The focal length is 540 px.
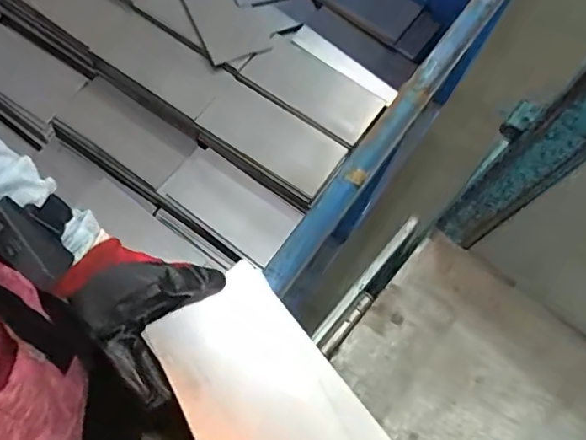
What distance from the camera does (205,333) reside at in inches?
20.06

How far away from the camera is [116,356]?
0.497 metres

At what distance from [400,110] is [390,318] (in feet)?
1.058

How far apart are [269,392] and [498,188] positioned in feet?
0.886

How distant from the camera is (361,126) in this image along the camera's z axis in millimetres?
1012

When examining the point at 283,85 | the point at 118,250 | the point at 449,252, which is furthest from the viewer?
the point at 283,85

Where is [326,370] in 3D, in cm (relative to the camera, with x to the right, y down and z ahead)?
(3.1, 14.0, 50.8)

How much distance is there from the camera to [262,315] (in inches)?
20.34

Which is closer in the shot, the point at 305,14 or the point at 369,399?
the point at 369,399

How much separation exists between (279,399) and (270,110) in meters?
0.641

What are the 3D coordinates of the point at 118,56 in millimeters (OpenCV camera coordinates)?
(-344, -320, 1054)

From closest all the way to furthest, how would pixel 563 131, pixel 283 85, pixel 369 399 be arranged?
pixel 563 131 < pixel 369 399 < pixel 283 85

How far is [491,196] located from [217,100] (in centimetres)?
66.4

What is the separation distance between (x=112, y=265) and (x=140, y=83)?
0.683 metres

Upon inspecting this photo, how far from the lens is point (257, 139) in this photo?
39.51 inches

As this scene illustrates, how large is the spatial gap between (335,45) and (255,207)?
1.233 ft

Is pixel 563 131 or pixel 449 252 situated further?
pixel 449 252

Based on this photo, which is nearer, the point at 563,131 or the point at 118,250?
the point at 563,131

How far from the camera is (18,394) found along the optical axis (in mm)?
450

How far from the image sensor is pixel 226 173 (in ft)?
3.299

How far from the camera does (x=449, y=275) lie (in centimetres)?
56.6

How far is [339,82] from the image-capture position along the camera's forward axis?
41.45 inches

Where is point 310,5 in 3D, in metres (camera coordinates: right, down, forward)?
(0.035, -0.436, 1.111)
